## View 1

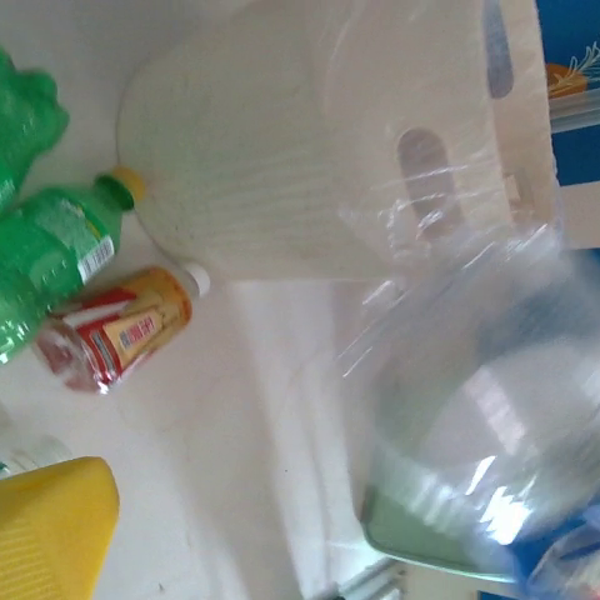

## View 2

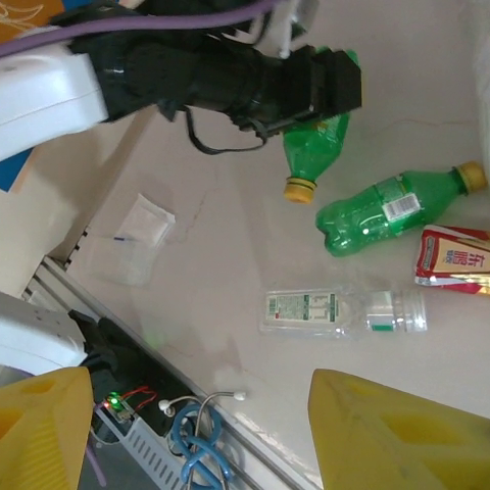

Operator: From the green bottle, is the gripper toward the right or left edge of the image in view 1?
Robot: right
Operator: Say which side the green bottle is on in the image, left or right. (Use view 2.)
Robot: right
